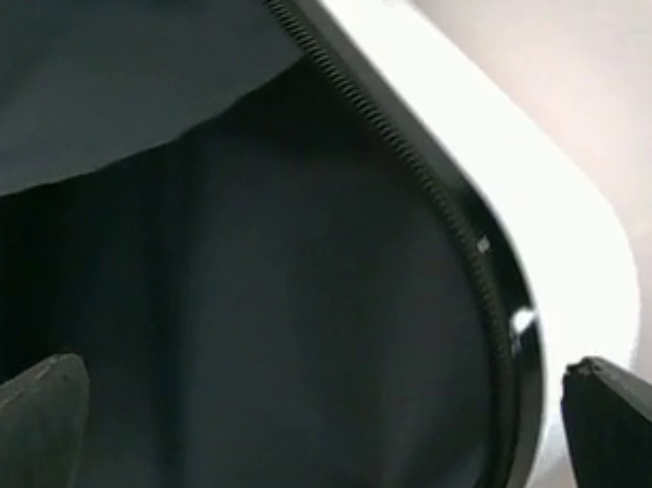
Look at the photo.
camera depth of pixel (x=199, y=484): 14.8 inches.
pixel (x=508, y=433) camera distance: 6.9 inches.
closest between pixel (x=160, y=465) and pixel (x=299, y=143): Pixel (x=299, y=143).
pixel (x=393, y=212) depth from viewpoint: 11.4 inches.
farthest of pixel (x=305, y=431) and pixel (x=633, y=269): Pixel (x=305, y=431).
Distance (pixel (x=199, y=484), pixel (x=305, y=431)): 2.9 inches.
